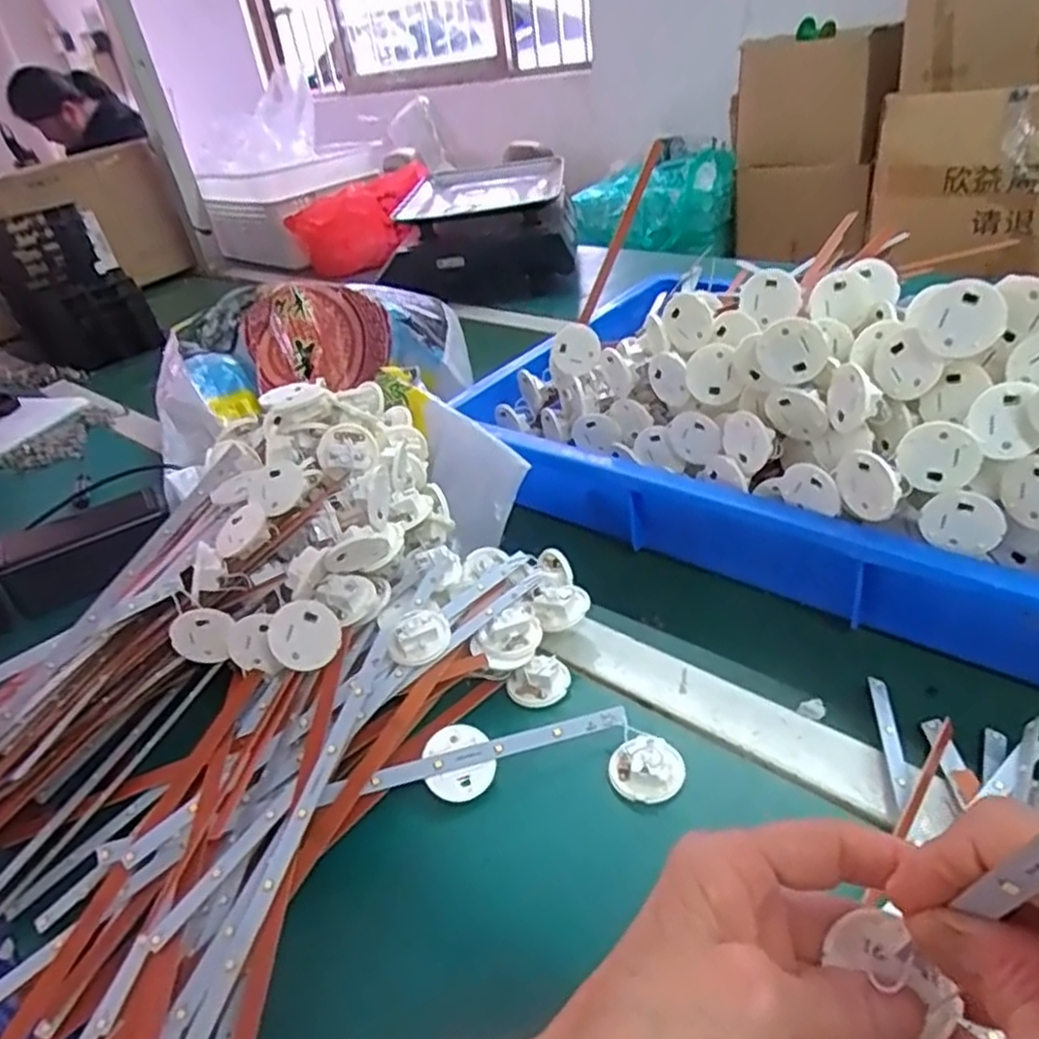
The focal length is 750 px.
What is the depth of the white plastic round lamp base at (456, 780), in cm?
40.3
